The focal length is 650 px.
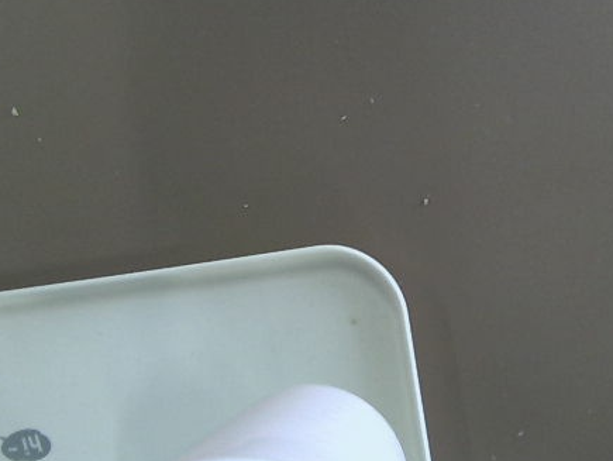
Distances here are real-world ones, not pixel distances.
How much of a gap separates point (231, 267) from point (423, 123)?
4.35 inches

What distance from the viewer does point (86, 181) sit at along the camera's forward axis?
32.9 centimetres

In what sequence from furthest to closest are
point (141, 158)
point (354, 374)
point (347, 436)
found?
point (141, 158), point (354, 374), point (347, 436)

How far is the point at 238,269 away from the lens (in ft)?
1.010

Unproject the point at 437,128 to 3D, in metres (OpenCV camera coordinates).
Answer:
(0.058, -0.045, 0.284)

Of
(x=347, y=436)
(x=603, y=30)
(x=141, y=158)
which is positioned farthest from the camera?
(x=141, y=158)

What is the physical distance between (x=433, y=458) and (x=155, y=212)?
17.3cm

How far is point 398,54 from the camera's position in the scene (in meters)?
0.287

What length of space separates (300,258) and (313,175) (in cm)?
3.9

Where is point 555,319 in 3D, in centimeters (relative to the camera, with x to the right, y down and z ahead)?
(10.8, 3.9, 27.5)

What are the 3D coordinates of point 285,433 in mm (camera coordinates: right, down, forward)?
(-6, 58, 190)

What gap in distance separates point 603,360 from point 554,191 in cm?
7.6

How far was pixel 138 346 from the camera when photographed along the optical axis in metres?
0.325

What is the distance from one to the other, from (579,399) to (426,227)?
99 mm

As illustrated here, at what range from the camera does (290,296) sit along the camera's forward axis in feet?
0.996

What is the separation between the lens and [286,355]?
1.003 ft

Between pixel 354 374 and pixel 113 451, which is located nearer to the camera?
pixel 354 374

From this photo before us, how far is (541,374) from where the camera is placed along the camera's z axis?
278mm

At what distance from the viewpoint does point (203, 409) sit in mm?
317

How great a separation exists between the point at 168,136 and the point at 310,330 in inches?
4.51

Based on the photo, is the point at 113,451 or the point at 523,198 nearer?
the point at 523,198

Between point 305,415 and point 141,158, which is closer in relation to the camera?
point 305,415

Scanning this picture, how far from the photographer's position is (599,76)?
0.265 metres
